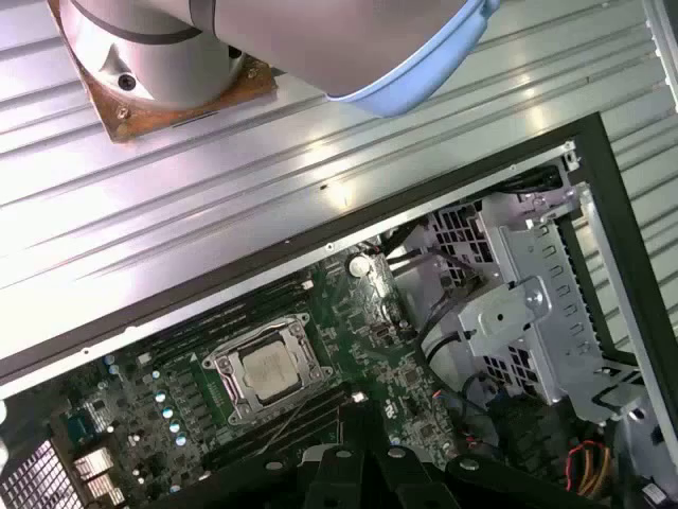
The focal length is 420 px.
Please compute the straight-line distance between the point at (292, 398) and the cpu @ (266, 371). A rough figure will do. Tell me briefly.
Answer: About 4 cm.
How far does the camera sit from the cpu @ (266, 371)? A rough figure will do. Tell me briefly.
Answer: It's roughly 37 cm from the lens.
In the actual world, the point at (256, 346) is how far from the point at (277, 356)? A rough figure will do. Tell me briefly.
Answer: roughly 2 cm
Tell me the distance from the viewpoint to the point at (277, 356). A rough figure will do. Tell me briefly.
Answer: Around 38 cm.
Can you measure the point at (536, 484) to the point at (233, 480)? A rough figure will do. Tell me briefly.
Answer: Estimated: 7 cm.
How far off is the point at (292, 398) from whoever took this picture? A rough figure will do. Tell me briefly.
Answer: It's about 38 cm away.
